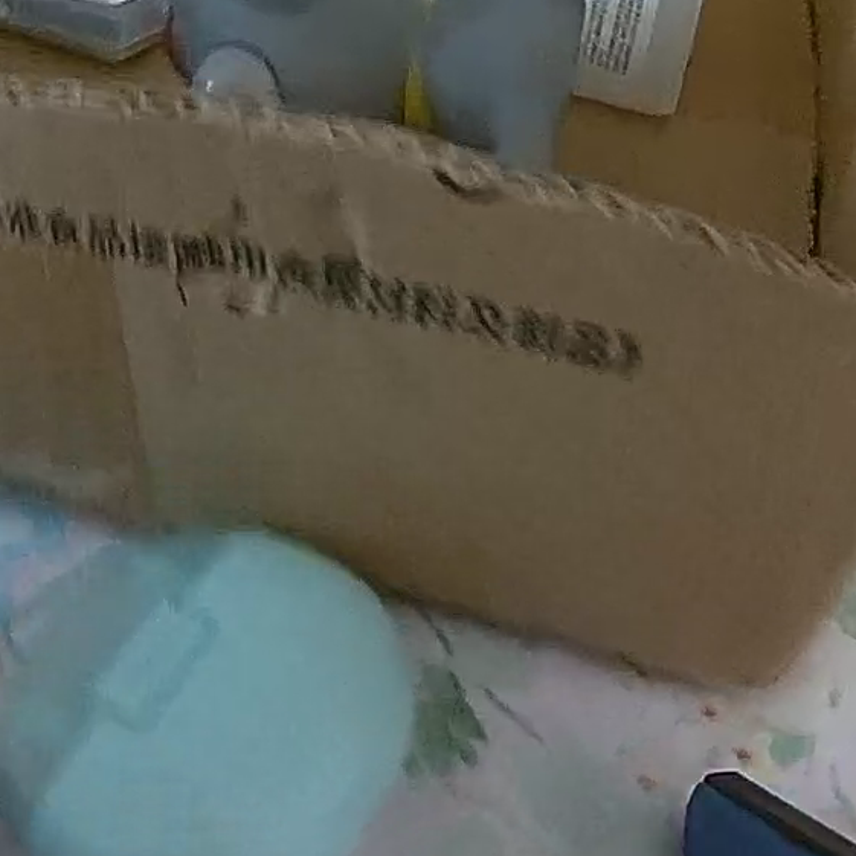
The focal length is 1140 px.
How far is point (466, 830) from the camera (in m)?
0.148
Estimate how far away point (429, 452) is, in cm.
13.6
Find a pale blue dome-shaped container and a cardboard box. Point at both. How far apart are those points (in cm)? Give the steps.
Pale blue dome-shaped container: pixel (203, 736), depth ≈ 13.3 cm
Cardboard box: pixel (627, 406), depth ≈ 12.0 cm
Difference across the image ≈ 6.1 cm
Depth difference = 13.3 - 12.0 = 1.3 cm
Straight-line distance = sqrt(difference across the image^2 + depth difference^2) = sqrt(6.1^2 + 1.3^2) = 6.2 cm
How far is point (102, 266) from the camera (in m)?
0.130
